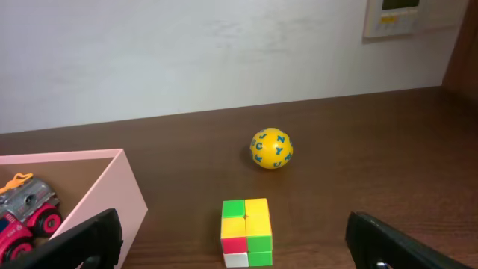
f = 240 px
Operator: In the camera's view, would moving the gripper a little to the right bring it sideways nearer to the truck?
Robot: No.
Operator: Trimming the image from the bottom edge upward, which of the colour cube at column 246, row 231 or the ball stays visible longer?
Robot: The ball.
Operator: Taking rightward in the camera view as positive, is the sideways position of the ball minus that of the gripper negative or positive?
Robot: Positive.
Operator: If the only one of the ball and the colour cube at column 246, row 231 left unmoved is the one nearest the lens, is the ball left unmoved?
Robot: No.
Operator: Would the camera flash's light be weaker by the time it reached the colour cube at column 246, row 231 than at the ball?
Robot: No.
Operator: If a person looks straight into the lens, is the truck on their right side relative to the ball?
Robot: Yes.
